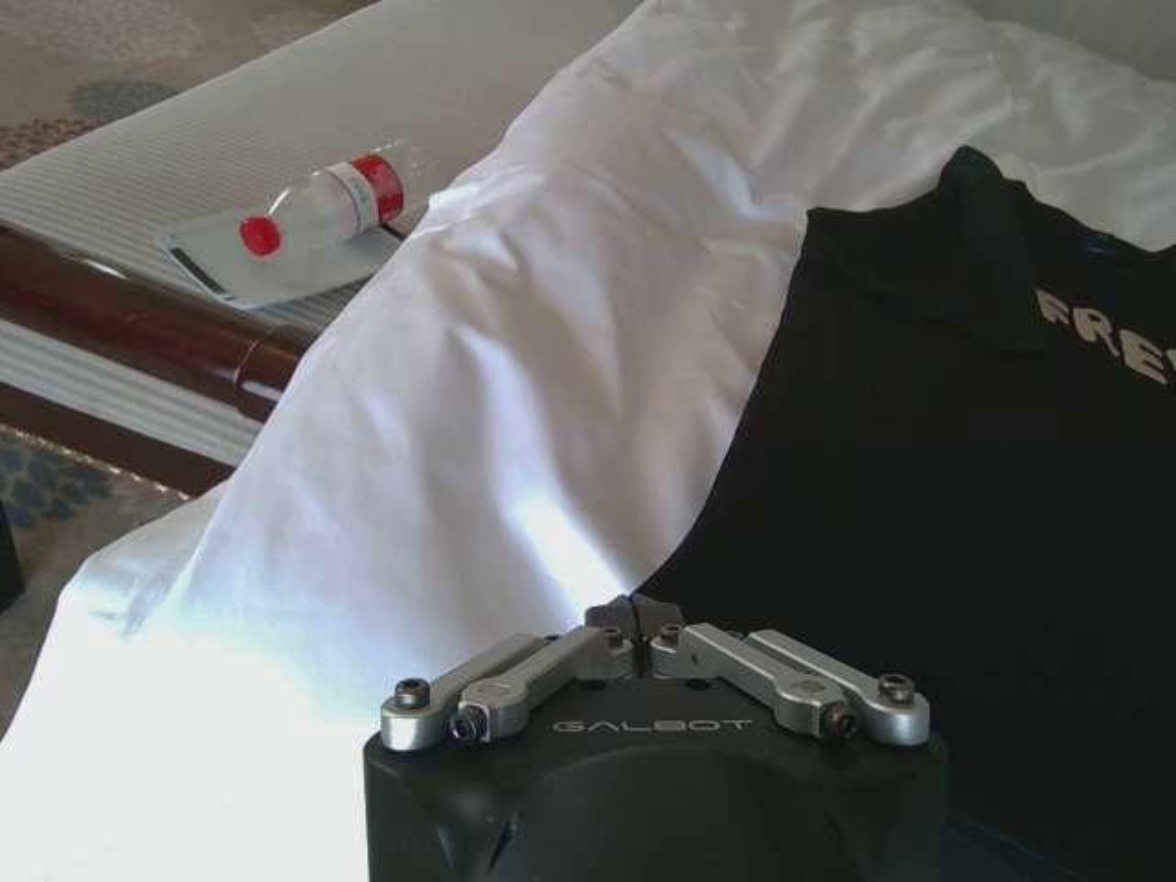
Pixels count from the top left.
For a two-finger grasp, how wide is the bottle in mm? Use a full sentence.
The true width of the bottle is 62 millimetres.
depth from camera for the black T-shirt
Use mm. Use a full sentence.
Along the camera's viewing axis, the black T-shirt is 394 millimetres out.
